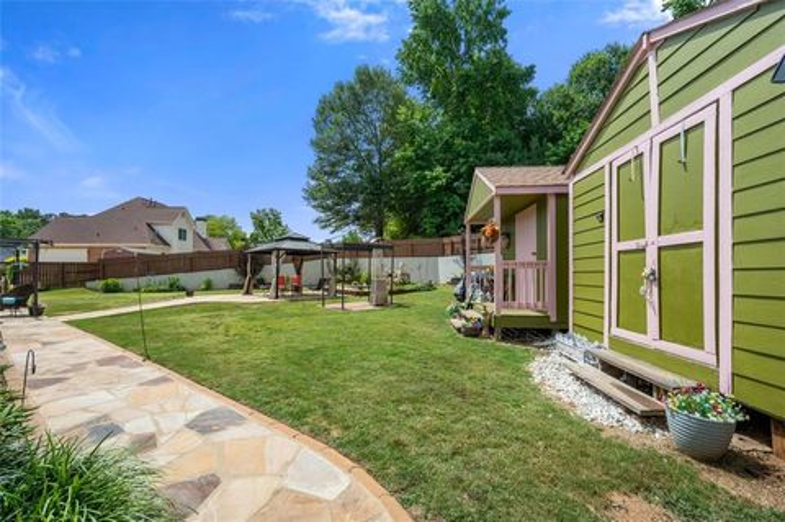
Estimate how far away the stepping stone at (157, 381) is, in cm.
449.4
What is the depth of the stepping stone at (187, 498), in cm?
227.9
